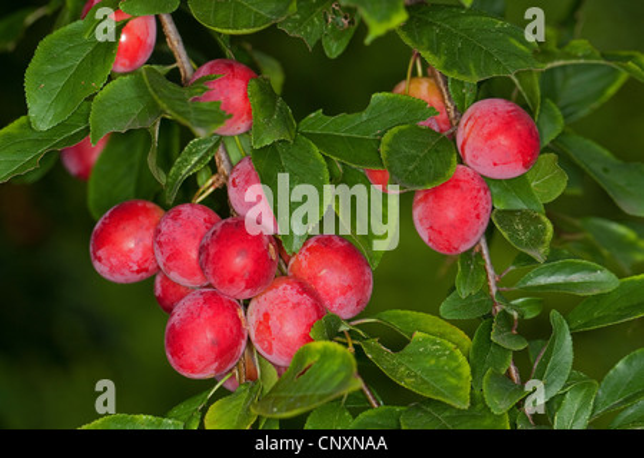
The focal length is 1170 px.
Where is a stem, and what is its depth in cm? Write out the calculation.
Position in the image: (176, 47)
Endpoints: (163, 15), (189, 80)
Span in pixels = √((189 − 163)² + (80 − 15)²) = 70 px
Real span ≈ 2.6 cm
Depth = focal length × real span / span in pixels = 1170 × 2.6 / 70 = 43.5 cm
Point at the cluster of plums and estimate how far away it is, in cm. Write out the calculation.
Position in the image: (480, 155)
Endpoints: (435, 249), (494, 99)
Span in pixels = √((494 − 435)² + (249 − 99)²) = 161 px
Real span ≈ 6.0 cm
Depth = focal length × real span / span in pixels = 1170 × 6.0 / 161 = 43.6 cm
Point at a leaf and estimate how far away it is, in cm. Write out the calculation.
Position in the image: (467, 42)
Endpoints: (402, 25), (537, 63)
Span in pixels = √((537 − 402)² + (63 − 25)²) = 140 px
Real span ≈ 4.9 cm
Depth = focal length × real span / span in pixels = 1170 × 4.9 / 140 = 41.0 cm
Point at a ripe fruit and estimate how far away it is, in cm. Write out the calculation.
Position in the image: (284, 318)
Endpoints: (266, 358), (299, 281)
Span in pixels = √((299 − 266)² + (358 − 281)²) = 84 px
Real span ≈ 3.0 cm
Depth = focal length × real span / span in pixels = 1170 × 3.0 / 84 = 41.8 cm
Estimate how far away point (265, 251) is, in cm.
41.6
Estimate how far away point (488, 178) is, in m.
0.450
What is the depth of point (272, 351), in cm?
41.5
